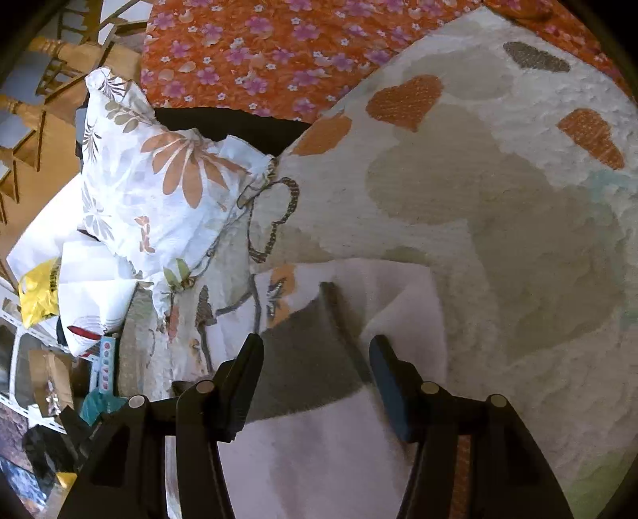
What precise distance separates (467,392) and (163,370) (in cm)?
55.0

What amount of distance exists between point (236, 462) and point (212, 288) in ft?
0.829

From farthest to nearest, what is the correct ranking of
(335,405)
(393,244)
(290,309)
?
(290,309)
(393,244)
(335,405)

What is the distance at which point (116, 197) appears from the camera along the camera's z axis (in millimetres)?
310

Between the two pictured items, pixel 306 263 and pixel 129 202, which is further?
pixel 129 202

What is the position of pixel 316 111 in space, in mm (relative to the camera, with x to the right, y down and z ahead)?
(2, -257, 324)

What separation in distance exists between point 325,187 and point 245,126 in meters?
0.210

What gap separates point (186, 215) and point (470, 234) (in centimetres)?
36.4

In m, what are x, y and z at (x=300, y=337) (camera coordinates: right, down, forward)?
(-0.010, 0.043, 0.168)

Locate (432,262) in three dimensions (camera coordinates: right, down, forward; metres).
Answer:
(0.073, -0.008, 0.141)

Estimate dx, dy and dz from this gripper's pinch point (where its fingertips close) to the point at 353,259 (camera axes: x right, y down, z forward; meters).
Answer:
(0.025, -0.048, 0.038)

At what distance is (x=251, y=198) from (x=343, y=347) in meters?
0.262

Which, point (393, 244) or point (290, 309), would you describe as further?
point (290, 309)

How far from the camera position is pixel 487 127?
124mm

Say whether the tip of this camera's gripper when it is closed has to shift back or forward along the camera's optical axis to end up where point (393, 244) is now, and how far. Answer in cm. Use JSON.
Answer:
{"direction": "forward", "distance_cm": 3.4}

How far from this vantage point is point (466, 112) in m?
0.137

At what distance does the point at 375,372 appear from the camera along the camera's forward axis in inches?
4.02

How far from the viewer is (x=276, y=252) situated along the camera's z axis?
0.251 m

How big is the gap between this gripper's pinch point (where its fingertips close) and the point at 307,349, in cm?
3.3

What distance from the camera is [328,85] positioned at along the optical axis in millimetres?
285

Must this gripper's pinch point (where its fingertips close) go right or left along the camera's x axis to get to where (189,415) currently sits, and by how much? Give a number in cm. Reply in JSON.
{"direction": "left", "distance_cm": 4.1}

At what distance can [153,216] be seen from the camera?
332 mm

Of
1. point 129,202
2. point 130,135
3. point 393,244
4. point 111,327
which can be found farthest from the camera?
point 111,327

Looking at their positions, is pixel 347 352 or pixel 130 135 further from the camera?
pixel 130 135

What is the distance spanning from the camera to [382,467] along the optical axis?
3.83 inches

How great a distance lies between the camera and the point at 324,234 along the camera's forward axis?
210 mm

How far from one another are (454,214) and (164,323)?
0.564 meters
